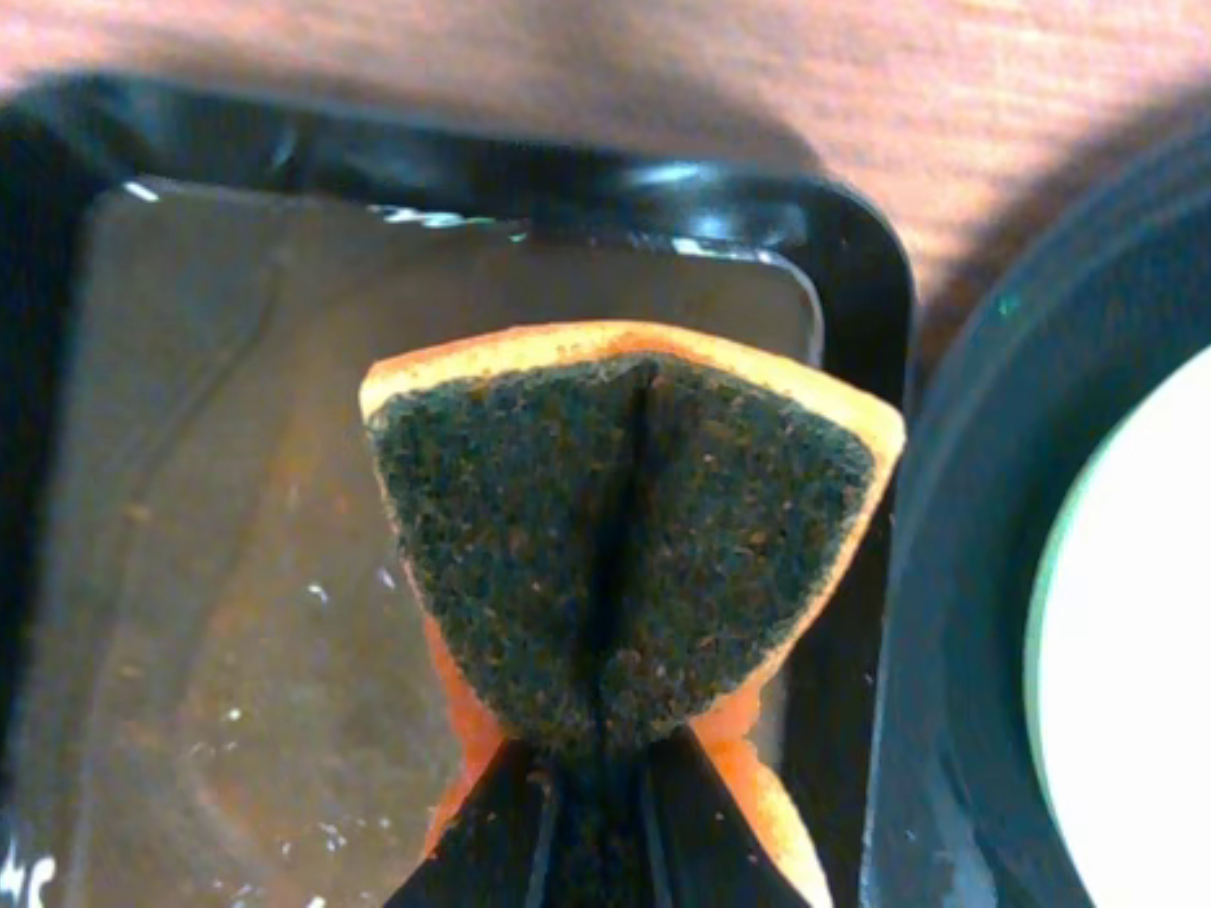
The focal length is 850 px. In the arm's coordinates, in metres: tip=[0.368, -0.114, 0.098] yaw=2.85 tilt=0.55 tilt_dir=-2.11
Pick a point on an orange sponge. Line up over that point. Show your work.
Orange sponge: at (631, 535)
Going straight down, the gripper lands at: (590, 740)
Gap right in the image: about 0.002 m
Gap up in the image: about 0.024 m
Image right, in the arm's axes = (cos(yaw), sin(yaw)) = (cos(2.85), sin(2.85)) = (-0.958, 0.287)
Image up, in the arm's axes = (-sin(yaw), cos(yaw)) = (-0.287, -0.958)
Move = gap right * image right + gap up * image up = 0.002 * (-0.958, 0.287) + 0.024 * (-0.287, -0.958) = (-0.009, -0.022) m
Target = tip + move = (0.368, -0.114) + (-0.009, -0.022) = (0.359, -0.136) m
Distance to move = sqrt((-0.009)^2 + (-0.022)^2) = 0.024 m
Lined up already (within 0.02 m)? 0.024 >= 0.02, so no
